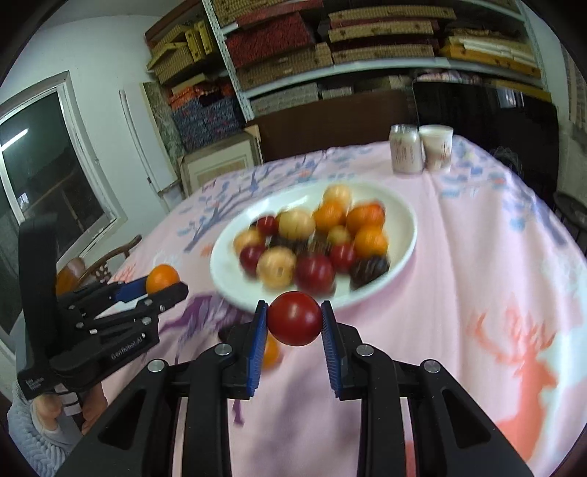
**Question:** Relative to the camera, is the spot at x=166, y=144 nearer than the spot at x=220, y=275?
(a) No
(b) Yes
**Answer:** a

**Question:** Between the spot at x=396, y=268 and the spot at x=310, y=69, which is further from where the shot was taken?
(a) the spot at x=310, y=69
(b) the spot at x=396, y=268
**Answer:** a

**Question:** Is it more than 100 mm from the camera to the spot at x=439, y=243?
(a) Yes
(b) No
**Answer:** a

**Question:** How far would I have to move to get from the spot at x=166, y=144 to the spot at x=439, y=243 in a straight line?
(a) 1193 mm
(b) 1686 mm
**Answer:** b

